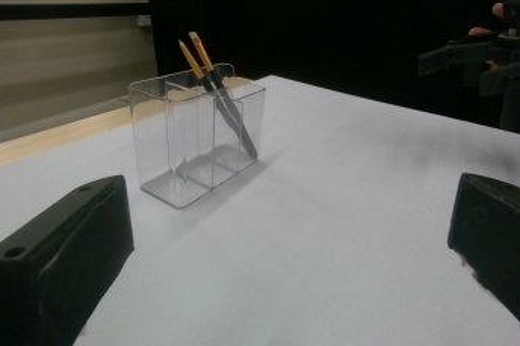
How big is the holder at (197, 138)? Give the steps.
True span ≈ 13.1 cm
Edge pixels: (133, 144), (261, 127)
Span in the image = sqrt((261 - 133)^2 + (144 - 127)^2) = 129 px
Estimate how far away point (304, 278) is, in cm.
23.6
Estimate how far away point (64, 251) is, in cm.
6.4
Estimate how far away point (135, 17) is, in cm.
160.4
